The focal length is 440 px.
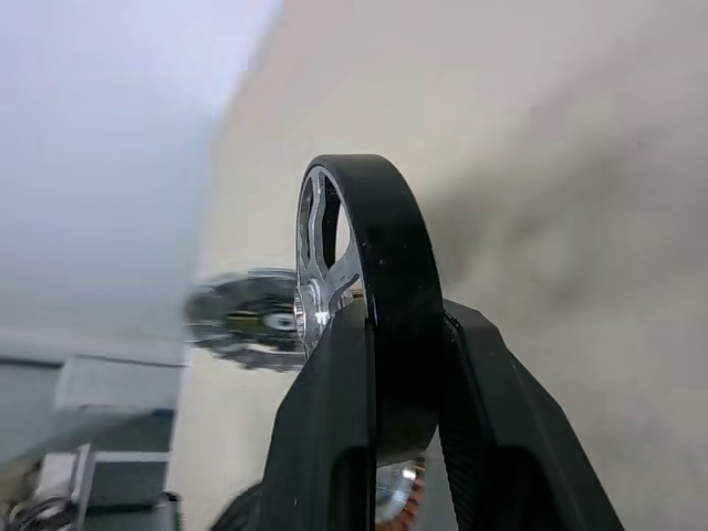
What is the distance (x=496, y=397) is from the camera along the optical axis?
2.49 inches

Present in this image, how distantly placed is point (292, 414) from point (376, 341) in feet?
0.059

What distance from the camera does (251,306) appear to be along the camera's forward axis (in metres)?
0.187

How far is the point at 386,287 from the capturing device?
0.075 meters

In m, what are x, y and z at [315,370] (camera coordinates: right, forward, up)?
(-0.005, 0.066, -0.016)

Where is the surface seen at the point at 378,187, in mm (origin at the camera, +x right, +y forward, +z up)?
(6, 87, 16)

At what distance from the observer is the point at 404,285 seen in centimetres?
7.6

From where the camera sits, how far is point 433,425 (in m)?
0.082

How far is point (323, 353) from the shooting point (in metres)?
0.067

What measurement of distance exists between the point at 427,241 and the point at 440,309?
0.042 ft

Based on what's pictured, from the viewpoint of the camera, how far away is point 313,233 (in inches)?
5.97

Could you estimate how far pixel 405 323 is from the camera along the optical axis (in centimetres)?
7.4

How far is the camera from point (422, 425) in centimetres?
8.1

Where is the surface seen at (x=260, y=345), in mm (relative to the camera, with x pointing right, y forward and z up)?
(-42, 205, -37)
